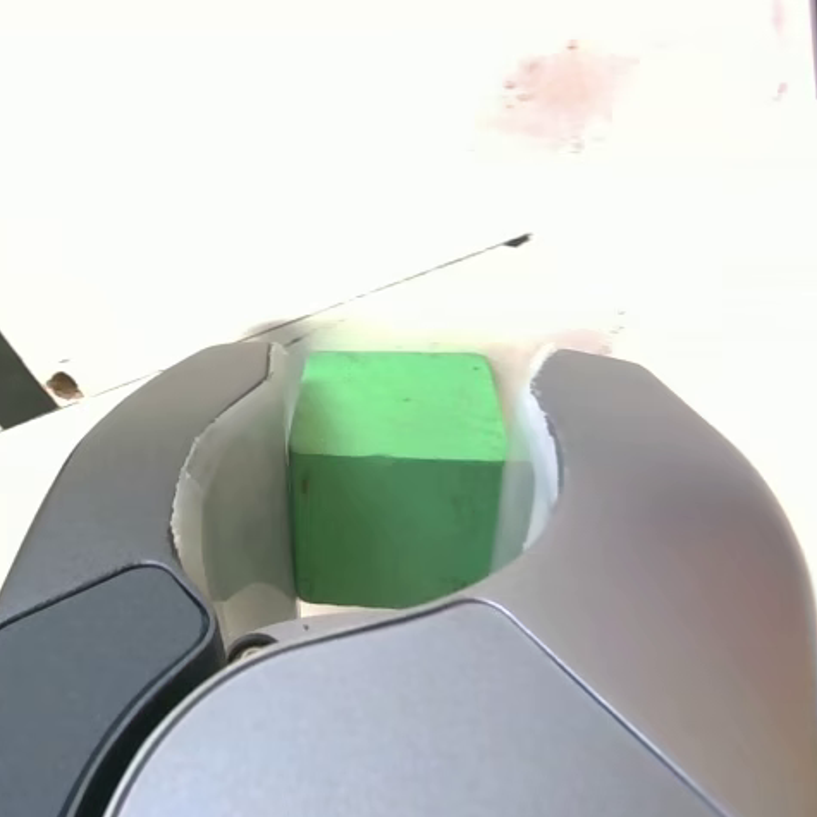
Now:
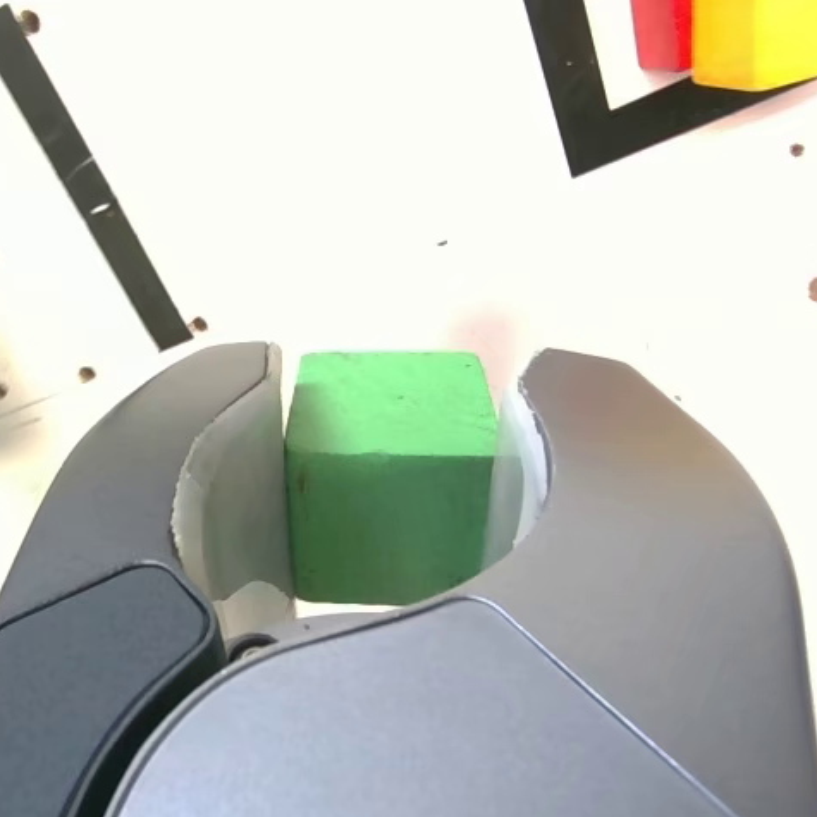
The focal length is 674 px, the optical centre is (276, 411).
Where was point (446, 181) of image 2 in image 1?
[532, 113]
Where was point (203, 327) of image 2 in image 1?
[70, 388]
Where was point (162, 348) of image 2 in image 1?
[4, 422]
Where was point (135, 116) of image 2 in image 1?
out of view
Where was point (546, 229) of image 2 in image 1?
[736, 213]
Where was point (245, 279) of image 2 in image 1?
[134, 309]
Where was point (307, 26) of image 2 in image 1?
out of view
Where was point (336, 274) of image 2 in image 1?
[304, 300]
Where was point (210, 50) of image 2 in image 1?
out of view
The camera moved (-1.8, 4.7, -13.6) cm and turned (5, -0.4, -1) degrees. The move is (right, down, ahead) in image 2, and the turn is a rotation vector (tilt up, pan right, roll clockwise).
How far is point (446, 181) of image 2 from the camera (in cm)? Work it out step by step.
Match in image 1: (532, 113)
Lens distortion: small
Without the rotation = (532, 113) rotated by (-5, 0.4, 1) degrees = (533, 185)
Disparity in x = 533 − 446 = 87 px
Pixels from centre = 533 − 276 = 257 px
Depth = (focal length × move right − pixels from centre × move ahead) / disparity = (674 × (-1.8) − 257 × (-13.6)) / 87 = (-1213.2 − (-3495.2)) / 87 = 2282 / 87 = 26.2 cm
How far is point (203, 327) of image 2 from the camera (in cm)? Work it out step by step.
Match in image 1: (70, 388)
Lens distortion: small
Without the rotation = (70, 388) rotated by (-5, 0.4, 1) degrees = (75, 443)
Disparity in x = 75 − 203 = -128 px
Pixels from centre = 75 − 276 = -201 px
Depth = (focal length × move right − pixels from centre × move ahead) / disparity = (674 × (-1.8) − (-201) × (-13.6)) / (-128) = (-1213.2 − 2733.6) / (-128) = -3946.8 / (-128) = 30.8 cm
